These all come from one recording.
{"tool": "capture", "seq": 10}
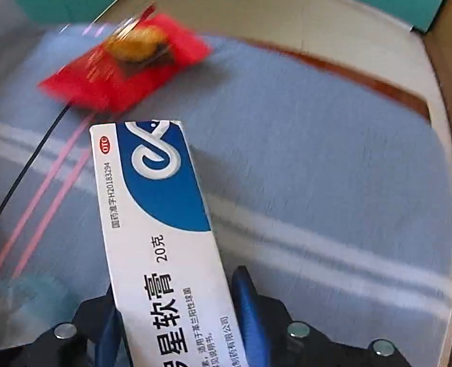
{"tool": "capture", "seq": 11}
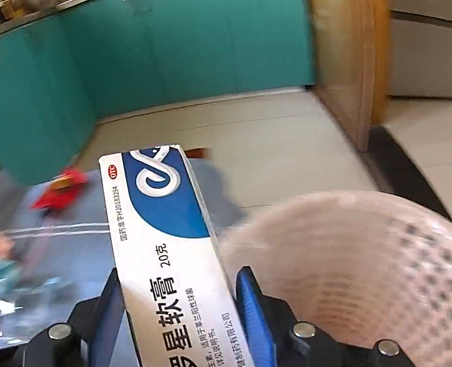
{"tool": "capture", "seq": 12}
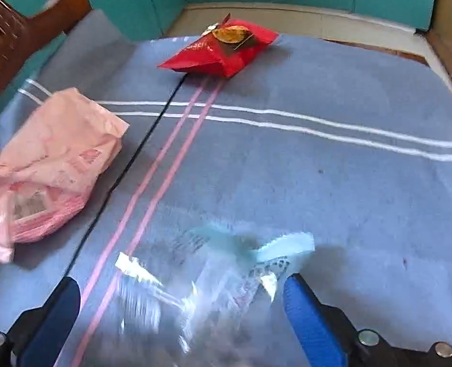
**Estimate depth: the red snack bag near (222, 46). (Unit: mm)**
Approximately 226 mm

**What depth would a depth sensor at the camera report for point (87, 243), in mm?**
Approximately 166 mm

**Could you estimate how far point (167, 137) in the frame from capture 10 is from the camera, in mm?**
Approximately 133 mm

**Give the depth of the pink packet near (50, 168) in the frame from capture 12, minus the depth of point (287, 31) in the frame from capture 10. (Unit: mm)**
-768 mm

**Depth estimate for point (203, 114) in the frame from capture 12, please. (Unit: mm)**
Approximately 222 mm

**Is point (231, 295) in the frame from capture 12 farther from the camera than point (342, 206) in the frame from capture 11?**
No

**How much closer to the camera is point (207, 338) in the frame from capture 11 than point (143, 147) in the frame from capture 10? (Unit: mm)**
33 mm

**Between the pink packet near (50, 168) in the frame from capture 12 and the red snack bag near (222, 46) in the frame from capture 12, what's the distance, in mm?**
Approximately 163 mm

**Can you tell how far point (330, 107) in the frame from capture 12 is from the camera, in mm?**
Approximately 207 mm

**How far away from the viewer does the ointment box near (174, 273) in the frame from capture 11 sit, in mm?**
Approximately 105 mm

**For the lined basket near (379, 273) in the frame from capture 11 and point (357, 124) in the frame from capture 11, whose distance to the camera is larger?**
Point (357, 124) in the frame from capture 11

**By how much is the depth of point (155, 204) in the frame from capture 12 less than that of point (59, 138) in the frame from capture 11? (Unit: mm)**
1031 mm

